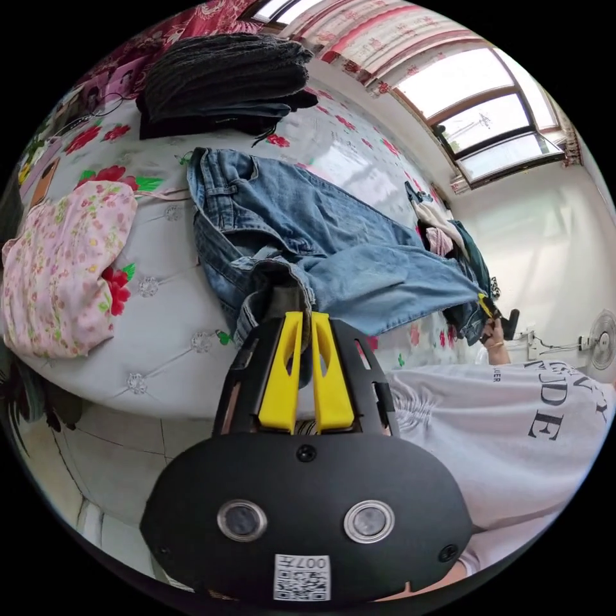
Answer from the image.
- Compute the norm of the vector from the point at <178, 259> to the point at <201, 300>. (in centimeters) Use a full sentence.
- The estimated distance from the point at <201, 300> to the point at <178, 259> is 9 cm.
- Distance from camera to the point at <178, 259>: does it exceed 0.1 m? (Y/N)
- Y.
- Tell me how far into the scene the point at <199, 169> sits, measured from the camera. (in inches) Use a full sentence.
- Looking through the camera, the point at <199, 169> is about 11 in away.
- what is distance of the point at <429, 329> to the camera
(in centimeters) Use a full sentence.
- In this image, the depth of the point at <429, 329> is roughly 76 cm.
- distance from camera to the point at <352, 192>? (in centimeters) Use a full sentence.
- The distance between the lens and the point at <352, 192> is 60 cm.
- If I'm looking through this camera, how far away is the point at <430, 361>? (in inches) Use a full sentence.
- From the lens, the point at <430, 361> is about 29 in away.
